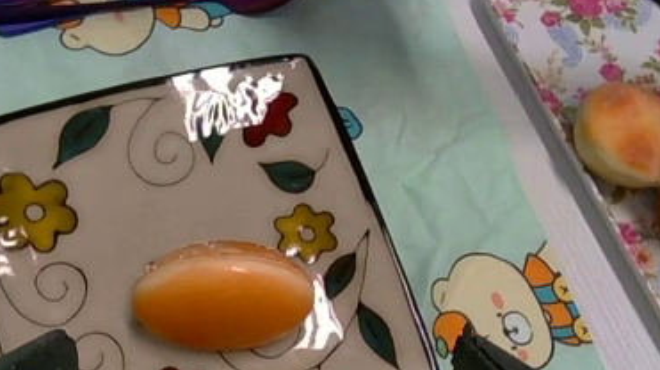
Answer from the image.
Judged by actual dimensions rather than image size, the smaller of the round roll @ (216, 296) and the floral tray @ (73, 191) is the round roll.
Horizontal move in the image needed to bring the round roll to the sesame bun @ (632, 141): right.
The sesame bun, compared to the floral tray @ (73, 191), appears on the right side in the image.
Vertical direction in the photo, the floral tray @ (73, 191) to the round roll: down.
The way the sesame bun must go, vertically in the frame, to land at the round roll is down.
